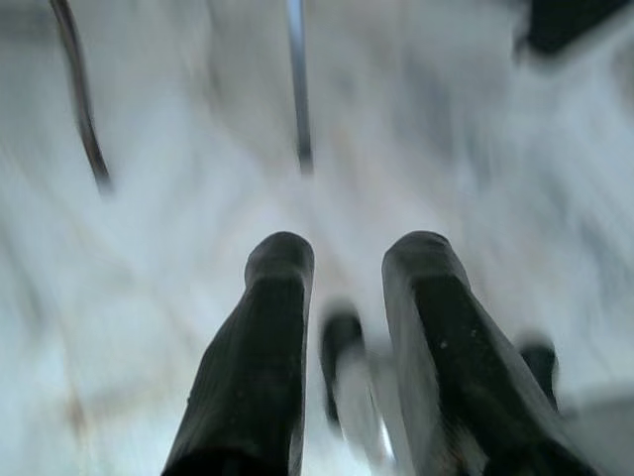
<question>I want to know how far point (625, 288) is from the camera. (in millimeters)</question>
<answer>637 mm.</answer>
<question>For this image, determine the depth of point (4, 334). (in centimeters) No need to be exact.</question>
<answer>59 cm.</answer>
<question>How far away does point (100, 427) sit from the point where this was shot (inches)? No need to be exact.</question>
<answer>23 in.</answer>
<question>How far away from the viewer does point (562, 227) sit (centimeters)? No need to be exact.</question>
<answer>65 cm.</answer>
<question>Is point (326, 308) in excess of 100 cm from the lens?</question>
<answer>Nope.</answer>
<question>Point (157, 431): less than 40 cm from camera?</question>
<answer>Nope.</answer>
